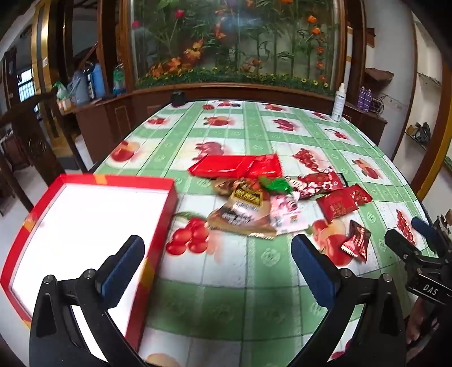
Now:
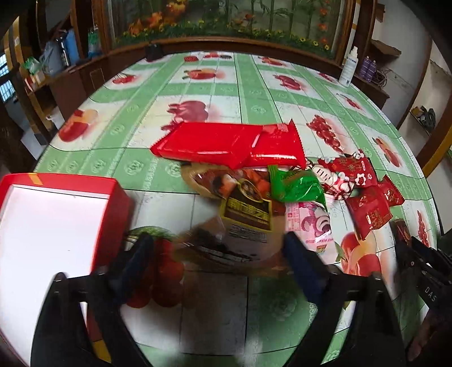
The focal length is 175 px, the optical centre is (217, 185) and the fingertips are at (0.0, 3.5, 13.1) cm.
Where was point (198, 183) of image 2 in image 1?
[219, 188]
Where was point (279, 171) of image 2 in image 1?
[265, 178]
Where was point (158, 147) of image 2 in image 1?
[192, 169]
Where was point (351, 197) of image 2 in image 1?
[320, 198]
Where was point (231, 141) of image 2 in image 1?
[237, 164]
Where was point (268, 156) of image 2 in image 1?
[258, 172]
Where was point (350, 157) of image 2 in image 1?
[321, 173]
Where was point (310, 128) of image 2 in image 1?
[295, 158]
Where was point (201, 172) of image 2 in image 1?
[222, 183]
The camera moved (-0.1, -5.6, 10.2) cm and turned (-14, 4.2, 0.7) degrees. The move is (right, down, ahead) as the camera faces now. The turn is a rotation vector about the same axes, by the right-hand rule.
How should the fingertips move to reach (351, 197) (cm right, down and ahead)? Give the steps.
Match in image 1: (320, 198)
Lens distortion: too large to triangulate
Depth: about 14.9 cm
Right of the camera: about 14.7 cm
Down from the camera: about 1.4 cm
From the fingertips = (right, down, depth) - fingertips = (14.7, 1.4, 14.9) - (0.0, 3.5, 13.1) = (14.7, -2.1, 1.8) cm
Between the fingers? no
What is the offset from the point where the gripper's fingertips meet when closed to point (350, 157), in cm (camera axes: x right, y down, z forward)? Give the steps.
Match in image 1: (321, 173)
Lens distortion: too large to triangulate
Depth: about 16.6 cm
Right of the camera: about 16.3 cm
Down from the camera: about -3.3 cm
From the fingertips = (right, down, depth) - fingertips = (16.3, -3.3, 16.6) - (0.0, 3.5, 13.1) = (16.3, -6.8, 3.5) cm
Between the fingers? no
